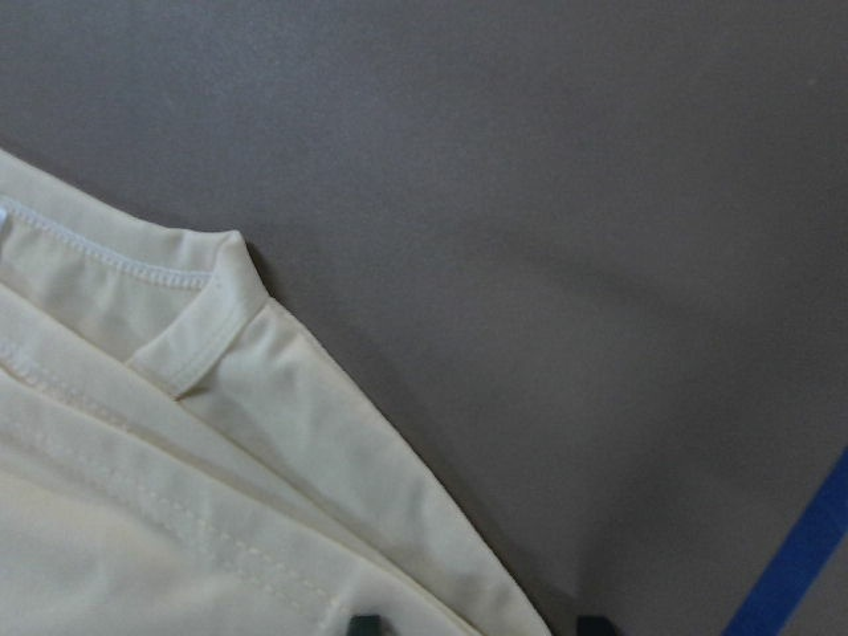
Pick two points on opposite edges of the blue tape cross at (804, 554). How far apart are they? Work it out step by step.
Real size ≈ 1.0 cm
Endpoints: (785, 541), (822, 566)
Size in the image = √((822 − 785)² + (566 − 541)²) = 45 px
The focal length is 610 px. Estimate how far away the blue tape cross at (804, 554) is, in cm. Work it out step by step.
Distance from the camera = focal length × real size ÷ size in the image = 610 × 1.0 ÷ 45 = 13.6 cm
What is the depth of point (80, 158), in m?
0.186
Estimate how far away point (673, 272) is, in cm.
15.5
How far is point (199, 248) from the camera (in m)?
0.174
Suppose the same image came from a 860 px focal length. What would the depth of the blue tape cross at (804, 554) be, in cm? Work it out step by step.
Distance from the camera = focal length × real size ÷ size in the image = 860 × 1.0 ÷ 45 = 19.1 cm
